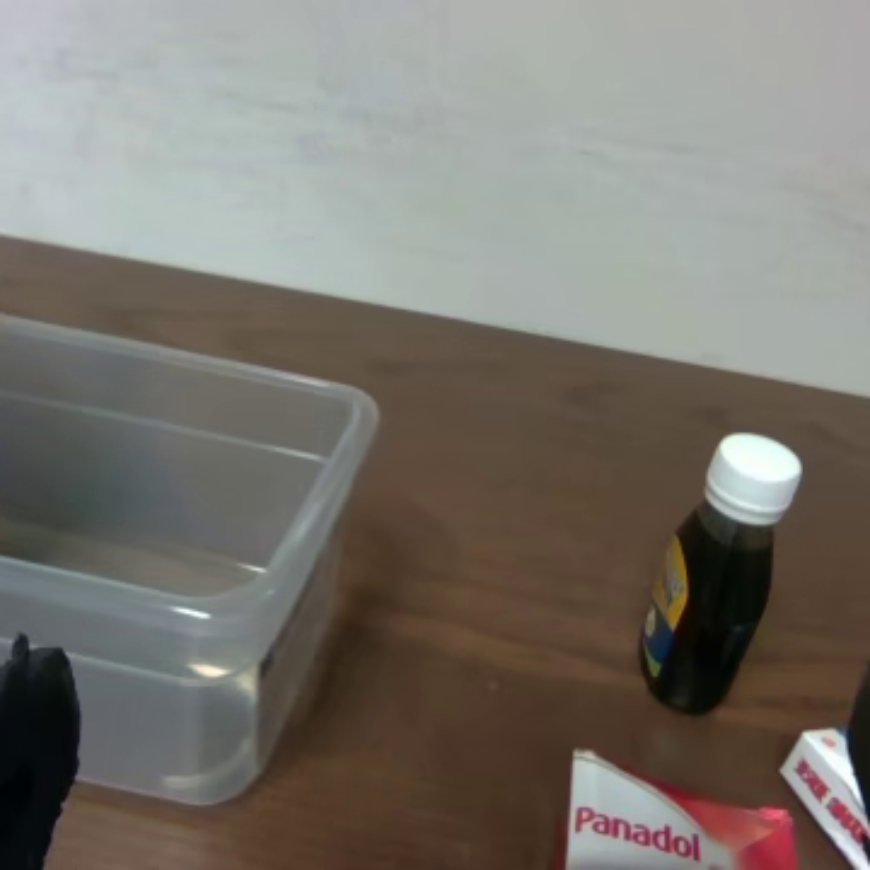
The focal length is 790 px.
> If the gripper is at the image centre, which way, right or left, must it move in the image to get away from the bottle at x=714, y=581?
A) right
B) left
B
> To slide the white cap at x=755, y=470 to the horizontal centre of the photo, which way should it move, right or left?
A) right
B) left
B
